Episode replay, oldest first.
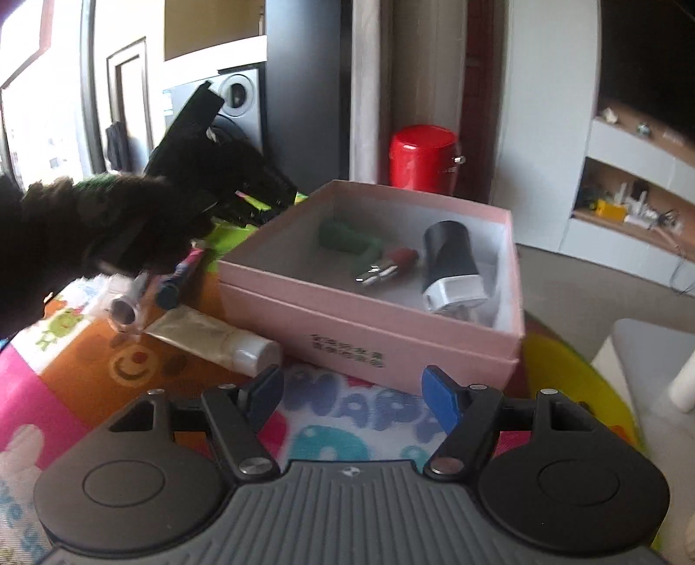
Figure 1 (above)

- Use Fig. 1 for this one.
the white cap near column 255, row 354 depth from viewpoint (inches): 8
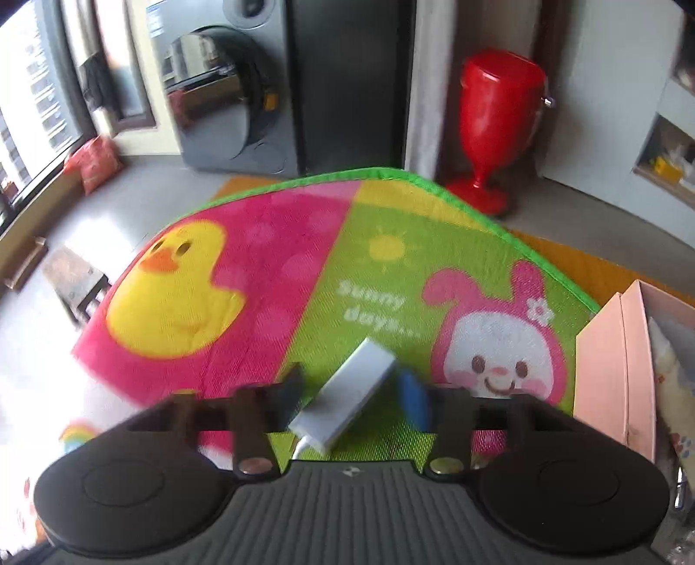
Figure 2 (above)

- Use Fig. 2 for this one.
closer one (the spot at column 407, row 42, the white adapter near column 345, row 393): white adapter near column 345, row 393
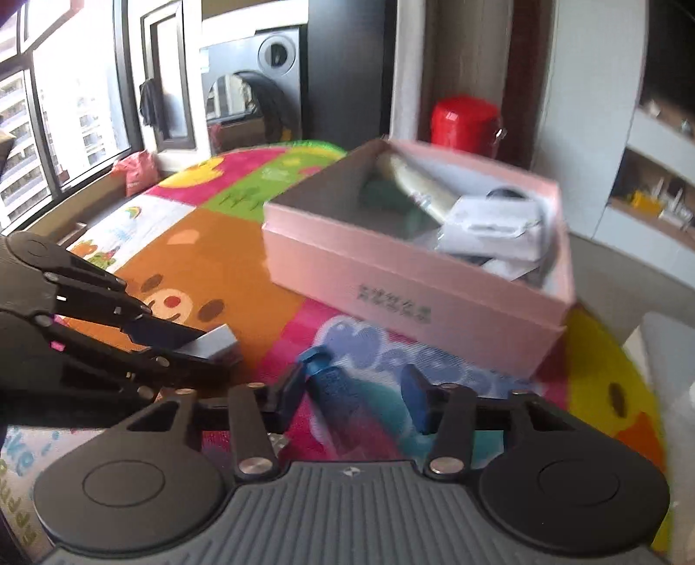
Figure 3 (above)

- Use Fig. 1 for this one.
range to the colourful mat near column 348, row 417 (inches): 7
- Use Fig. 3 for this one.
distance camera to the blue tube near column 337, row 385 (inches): 6
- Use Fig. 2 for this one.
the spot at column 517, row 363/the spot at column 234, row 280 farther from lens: spot at column 234, row 280
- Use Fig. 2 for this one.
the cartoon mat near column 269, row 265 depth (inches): 8
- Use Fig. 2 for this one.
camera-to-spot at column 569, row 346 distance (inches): 7
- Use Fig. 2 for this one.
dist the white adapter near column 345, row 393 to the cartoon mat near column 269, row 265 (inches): 4
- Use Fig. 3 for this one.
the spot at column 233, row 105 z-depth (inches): 49
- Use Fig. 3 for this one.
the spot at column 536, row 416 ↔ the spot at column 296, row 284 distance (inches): 7
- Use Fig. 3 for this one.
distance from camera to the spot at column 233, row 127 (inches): 51
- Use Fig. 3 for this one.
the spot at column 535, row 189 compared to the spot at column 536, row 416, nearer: spot at column 536, row 416
